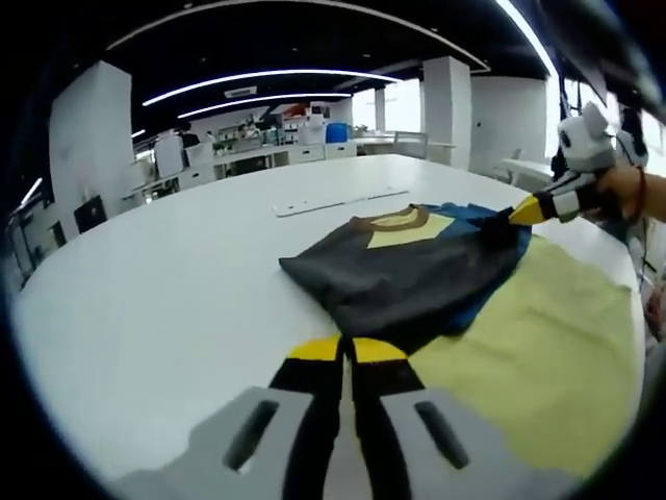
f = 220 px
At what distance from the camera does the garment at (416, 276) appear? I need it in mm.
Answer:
Roughly 204 millimetres from the viewpoint.
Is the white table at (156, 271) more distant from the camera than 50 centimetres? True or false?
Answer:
False.
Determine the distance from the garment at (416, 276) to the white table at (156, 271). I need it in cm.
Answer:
My estimate is 35.0 centimetres.
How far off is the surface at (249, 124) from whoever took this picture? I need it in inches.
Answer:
198.6 inches from the camera.
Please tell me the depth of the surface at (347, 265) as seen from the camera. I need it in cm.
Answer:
23.2 centimetres, roughly.
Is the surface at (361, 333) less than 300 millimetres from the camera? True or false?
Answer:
True.
